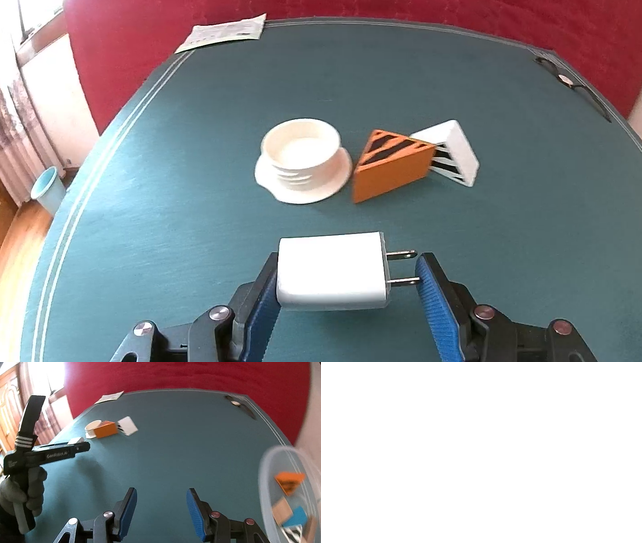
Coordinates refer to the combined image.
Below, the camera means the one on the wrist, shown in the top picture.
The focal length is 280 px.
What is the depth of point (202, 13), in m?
0.405
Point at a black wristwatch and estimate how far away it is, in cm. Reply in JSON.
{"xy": [573, 84], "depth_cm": 33.5}
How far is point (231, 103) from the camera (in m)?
0.244
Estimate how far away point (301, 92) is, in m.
0.258
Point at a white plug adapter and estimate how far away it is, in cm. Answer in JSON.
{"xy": [333, 277], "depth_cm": 10.0}
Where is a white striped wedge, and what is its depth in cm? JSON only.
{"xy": [453, 152], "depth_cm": 17.5}
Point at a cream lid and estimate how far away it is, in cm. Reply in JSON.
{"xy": [303, 161], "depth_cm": 17.4}
